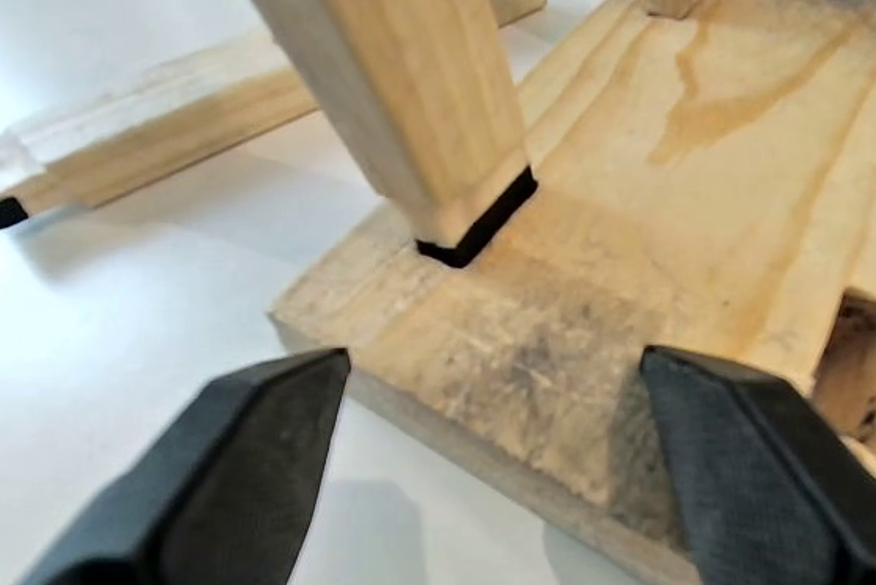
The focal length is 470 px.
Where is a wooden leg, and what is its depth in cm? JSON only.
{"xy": [387, 32], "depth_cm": 8.1}
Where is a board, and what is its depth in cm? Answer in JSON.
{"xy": [752, 198], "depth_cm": 12.4}
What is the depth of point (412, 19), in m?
0.083
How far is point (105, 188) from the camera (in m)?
0.187
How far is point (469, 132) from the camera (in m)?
0.107
